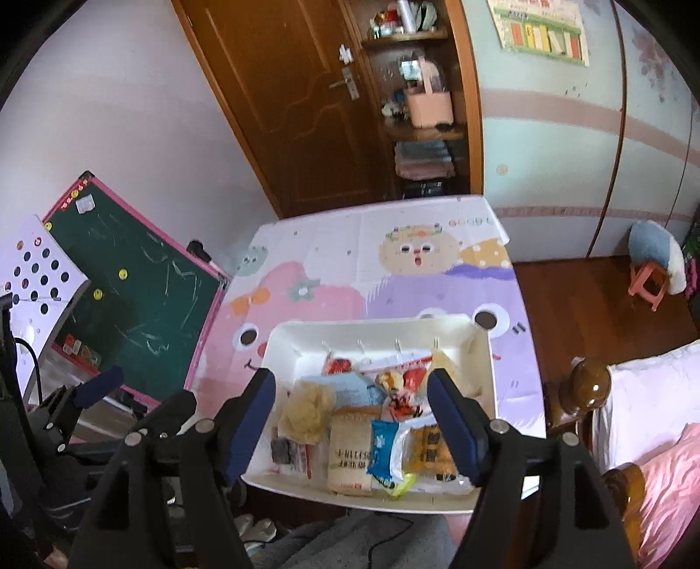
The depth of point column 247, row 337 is 53.3 centimetres.
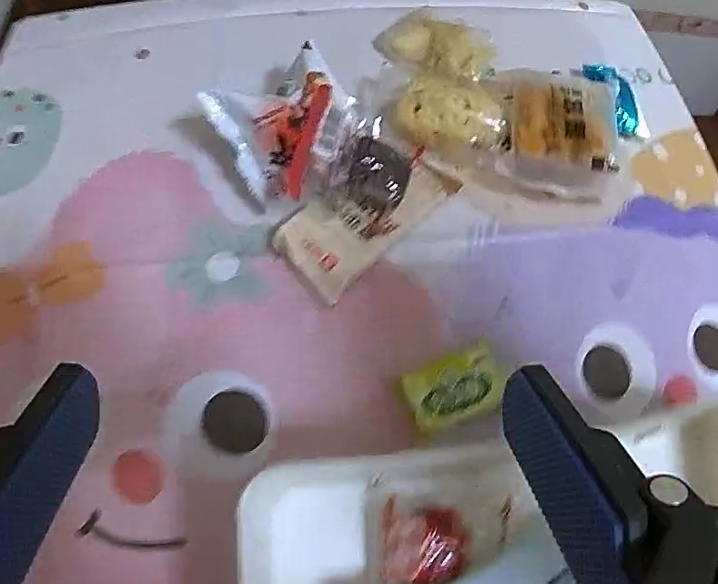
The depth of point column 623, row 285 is 38.3 centimetres.
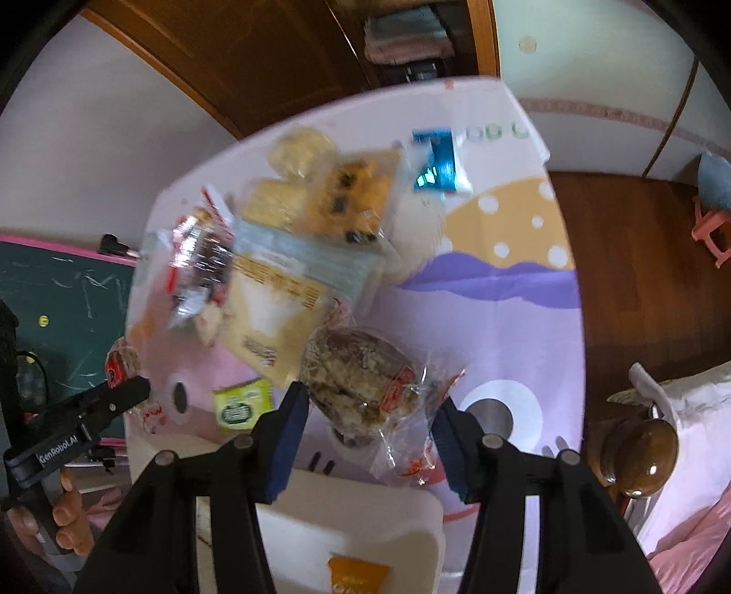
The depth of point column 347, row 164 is 20.8 centimetres.
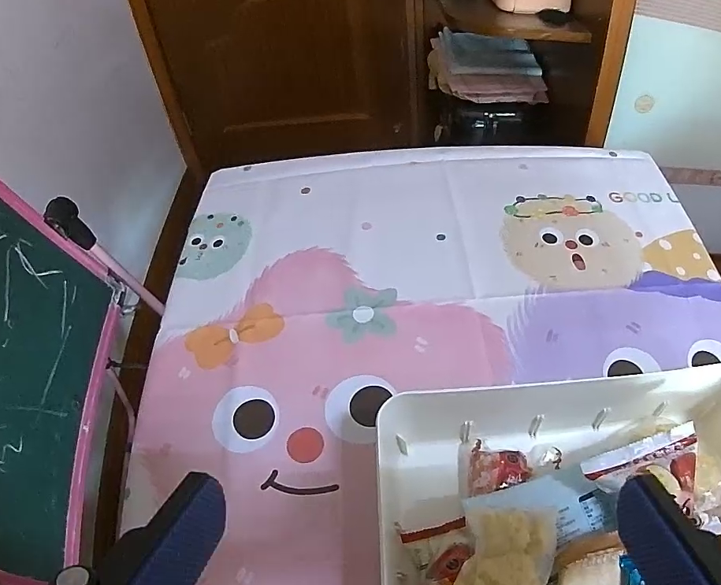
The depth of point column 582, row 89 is 96.5 centimetres.
